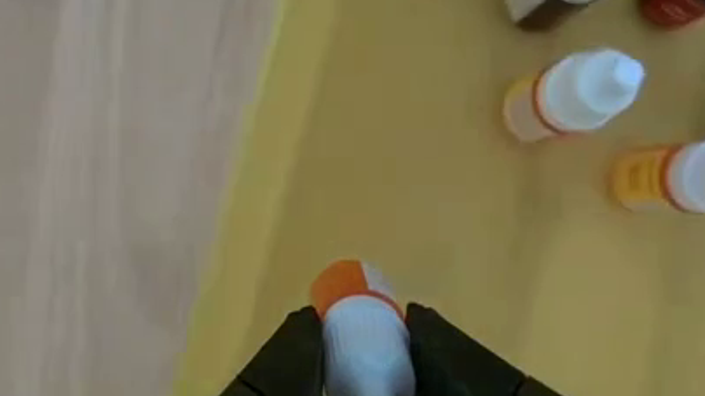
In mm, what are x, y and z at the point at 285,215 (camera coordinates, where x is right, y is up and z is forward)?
(-20, -5, 166)

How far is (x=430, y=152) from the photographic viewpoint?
0.171 metres

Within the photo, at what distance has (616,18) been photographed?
0.582 ft

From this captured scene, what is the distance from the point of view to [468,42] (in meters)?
0.173

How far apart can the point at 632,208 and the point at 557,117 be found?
0.052 metres

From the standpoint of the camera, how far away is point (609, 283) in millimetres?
175

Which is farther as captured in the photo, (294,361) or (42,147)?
(42,147)

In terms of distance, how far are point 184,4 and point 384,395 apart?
131 mm

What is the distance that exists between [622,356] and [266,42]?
0.467 ft

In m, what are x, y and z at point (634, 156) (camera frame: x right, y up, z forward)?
(0.078, 0.012, 0.166)

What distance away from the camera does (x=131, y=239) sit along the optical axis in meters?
0.163

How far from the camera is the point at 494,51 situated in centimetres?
17.3

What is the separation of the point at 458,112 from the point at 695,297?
9.1cm

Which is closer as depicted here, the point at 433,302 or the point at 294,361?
the point at 294,361

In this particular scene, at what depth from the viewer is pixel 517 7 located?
163mm

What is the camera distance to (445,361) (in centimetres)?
8.0

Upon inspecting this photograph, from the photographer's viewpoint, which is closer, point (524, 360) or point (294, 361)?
point (294, 361)

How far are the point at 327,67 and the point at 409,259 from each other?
0.062 meters

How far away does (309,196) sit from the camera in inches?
6.58

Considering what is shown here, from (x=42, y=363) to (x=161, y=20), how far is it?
10.9 cm

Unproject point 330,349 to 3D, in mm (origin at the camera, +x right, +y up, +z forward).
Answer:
(-4, -25, 92)
